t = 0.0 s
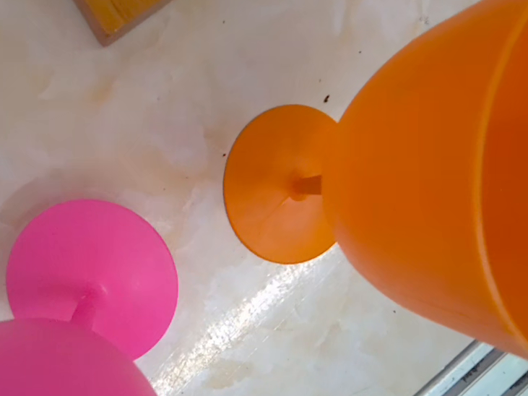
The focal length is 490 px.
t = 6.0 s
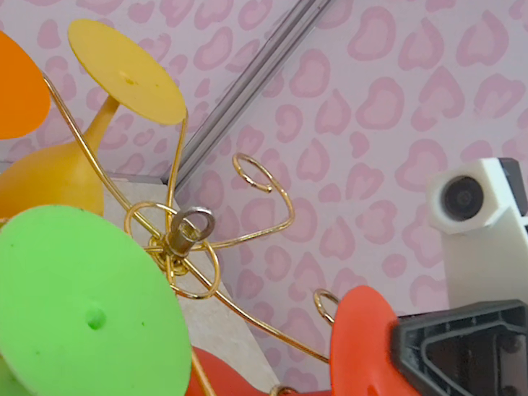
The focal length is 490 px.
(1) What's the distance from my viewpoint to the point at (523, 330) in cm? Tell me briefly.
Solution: Roughly 23.0 centimeters.
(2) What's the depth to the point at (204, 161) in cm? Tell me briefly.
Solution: 96.1 centimeters.
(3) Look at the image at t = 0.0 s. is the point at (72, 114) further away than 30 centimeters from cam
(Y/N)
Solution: N
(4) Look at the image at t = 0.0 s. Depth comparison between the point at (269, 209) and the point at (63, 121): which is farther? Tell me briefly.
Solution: Farther: the point at (269, 209)
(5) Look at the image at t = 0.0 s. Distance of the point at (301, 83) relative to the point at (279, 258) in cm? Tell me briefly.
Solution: Close to 8.2 centimeters.
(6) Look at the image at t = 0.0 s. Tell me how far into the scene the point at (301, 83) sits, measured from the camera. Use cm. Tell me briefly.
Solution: Maybe 26.2 centimeters.
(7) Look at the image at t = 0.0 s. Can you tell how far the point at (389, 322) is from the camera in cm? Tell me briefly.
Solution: Roughly 28.6 centimeters from the viewpoint.
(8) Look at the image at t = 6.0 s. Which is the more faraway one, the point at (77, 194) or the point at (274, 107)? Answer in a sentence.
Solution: The point at (274, 107) sits farther back.
